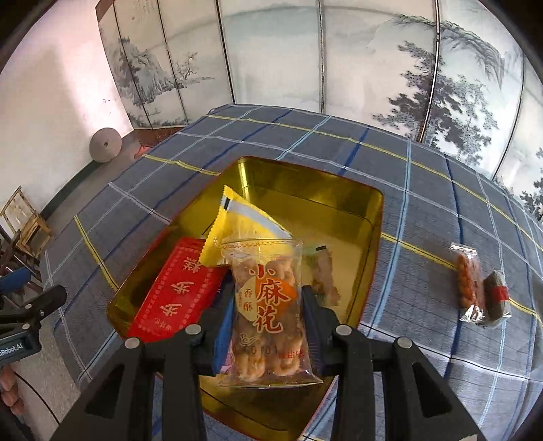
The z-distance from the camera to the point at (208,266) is 13.6 cm.
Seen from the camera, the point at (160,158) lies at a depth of 38.4 cm.
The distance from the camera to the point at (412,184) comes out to 26.9 cm.
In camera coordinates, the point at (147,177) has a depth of 33.8 cm.
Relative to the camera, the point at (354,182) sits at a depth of 19.9 cm.
